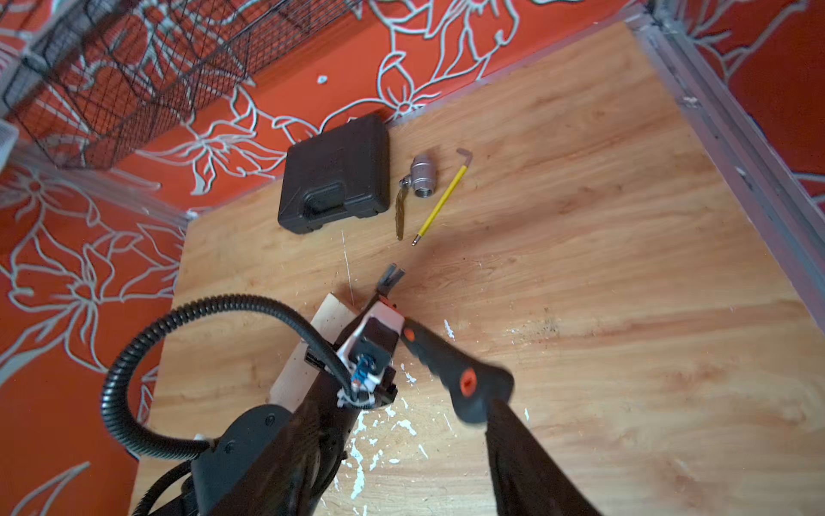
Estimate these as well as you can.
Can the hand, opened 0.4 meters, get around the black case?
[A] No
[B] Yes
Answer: B
